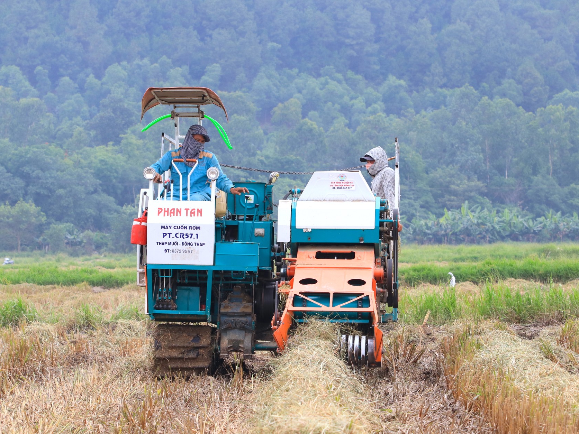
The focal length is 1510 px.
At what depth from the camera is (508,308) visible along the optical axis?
21183mm

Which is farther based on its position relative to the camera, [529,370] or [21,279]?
[21,279]

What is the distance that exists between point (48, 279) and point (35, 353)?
28603mm

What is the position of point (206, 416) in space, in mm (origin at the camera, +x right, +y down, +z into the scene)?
(-643, 1542, 11637)

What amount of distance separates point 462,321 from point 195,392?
7143mm

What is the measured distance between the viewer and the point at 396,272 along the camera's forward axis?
52.3 ft

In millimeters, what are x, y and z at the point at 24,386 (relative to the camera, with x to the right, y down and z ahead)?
(-2445, 1561, 13939)

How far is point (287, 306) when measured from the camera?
1368 centimetres

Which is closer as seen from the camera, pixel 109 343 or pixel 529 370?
pixel 529 370

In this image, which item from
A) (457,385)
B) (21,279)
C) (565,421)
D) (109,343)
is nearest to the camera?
(565,421)

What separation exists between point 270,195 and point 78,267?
51.1 m

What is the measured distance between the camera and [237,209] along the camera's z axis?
16.3 metres

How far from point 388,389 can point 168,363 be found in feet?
8.53

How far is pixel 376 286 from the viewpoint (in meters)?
14.9

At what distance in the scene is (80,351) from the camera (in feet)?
58.3

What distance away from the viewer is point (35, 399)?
41.8 ft

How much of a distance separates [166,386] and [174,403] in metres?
0.83

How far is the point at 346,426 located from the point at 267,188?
7203 millimetres

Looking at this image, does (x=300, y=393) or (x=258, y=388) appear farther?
(x=258, y=388)

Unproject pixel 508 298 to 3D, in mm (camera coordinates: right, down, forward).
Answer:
(3113, 1163, 21464)

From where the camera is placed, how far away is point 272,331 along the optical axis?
623 inches

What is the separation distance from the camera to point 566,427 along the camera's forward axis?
404 inches

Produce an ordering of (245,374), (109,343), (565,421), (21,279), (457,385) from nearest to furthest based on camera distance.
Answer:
(565,421) < (457,385) < (245,374) < (109,343) < (21,279)
